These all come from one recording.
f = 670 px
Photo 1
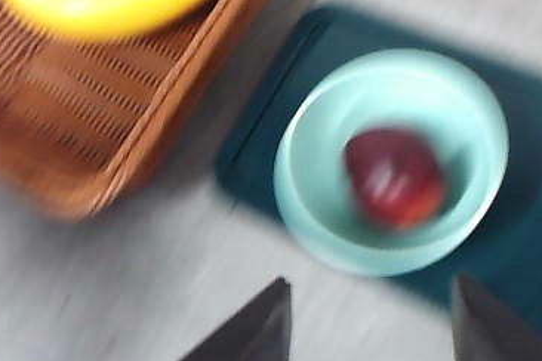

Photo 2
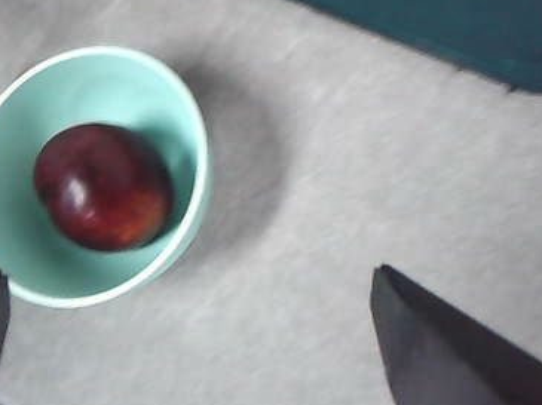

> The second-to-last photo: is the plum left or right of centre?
Right
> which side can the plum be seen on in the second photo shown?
Left
